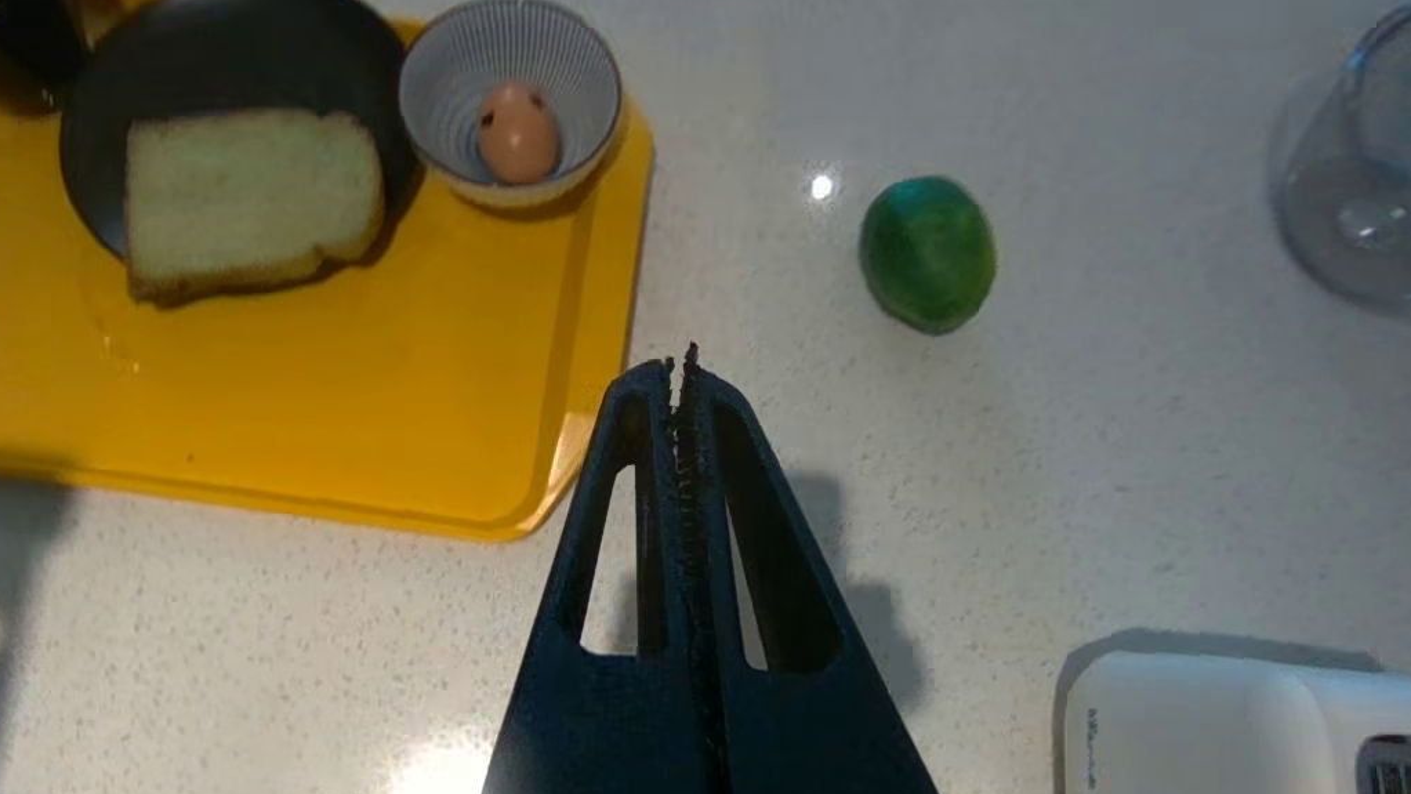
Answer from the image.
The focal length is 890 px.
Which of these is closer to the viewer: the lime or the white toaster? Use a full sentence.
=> Comparing the lime with the white toaster, the nearer to the camera is the white toaster.
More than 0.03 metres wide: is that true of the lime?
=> yes
